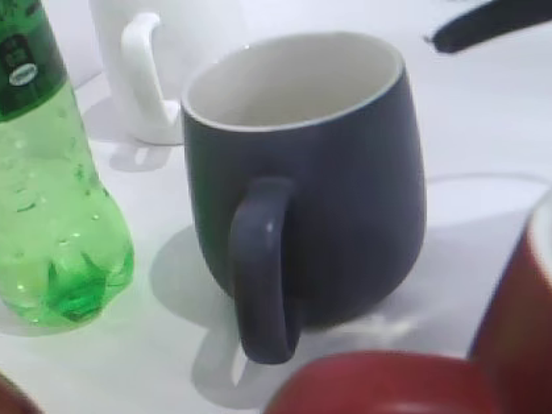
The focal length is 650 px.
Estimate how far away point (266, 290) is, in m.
0.19
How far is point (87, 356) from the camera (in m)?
0.26
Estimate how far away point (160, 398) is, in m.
0.24
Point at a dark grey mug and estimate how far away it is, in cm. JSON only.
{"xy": [304, 158], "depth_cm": 19.9}
